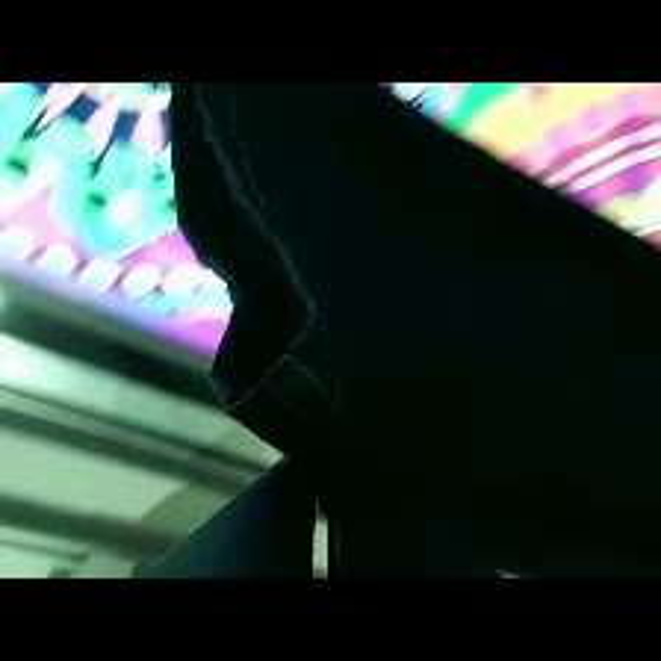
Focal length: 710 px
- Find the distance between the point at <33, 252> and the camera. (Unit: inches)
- about 14.0 in
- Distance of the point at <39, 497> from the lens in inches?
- about 16.3 in
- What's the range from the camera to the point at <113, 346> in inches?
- about 15.3 in
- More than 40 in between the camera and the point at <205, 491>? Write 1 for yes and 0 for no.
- 0
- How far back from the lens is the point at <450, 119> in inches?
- about 15.0 in
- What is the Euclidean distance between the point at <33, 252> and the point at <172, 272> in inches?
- about 2.7 in
